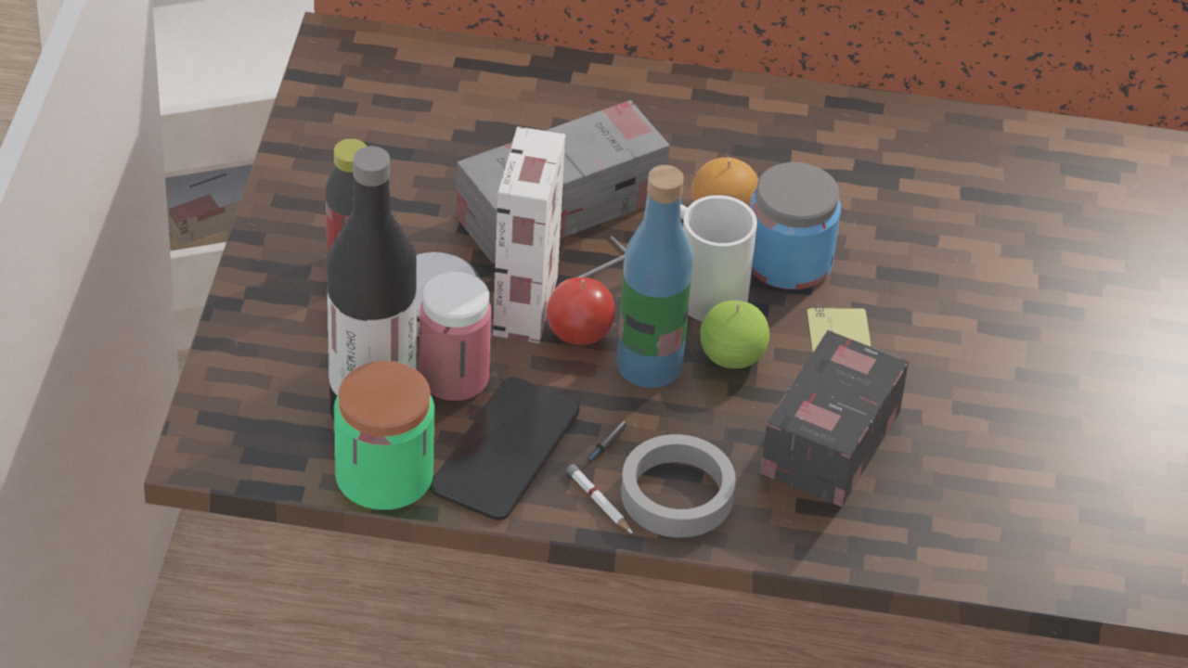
How much distance separates the camera from the phone at (505, 448)? Roughly is fine. 271 cm.
Give me the depth of the bottle at (370, 279). Roughly is fine. 258 cm.
camera to the jar at (794, 225) distance pls
Roughly is fine. 281 cm.
What's the camera depth reading for point (472, 505)? Roughly is fine. 266 cm.
distance from point (744, 468) to point (384, 339)? Roughly is fine. 34 cm.
Let me check the distance from the phone at (505, 448) to point (383, 550). Roughly is fine. 97 cm.
Depth-wise, which is further back, point (383, 550) or point (744, 468)? Point (383, 550).
I'd like to know the distance between the jar at (794, 225) and the bottle at (370, 279). Roughly is fine. 44 cm.
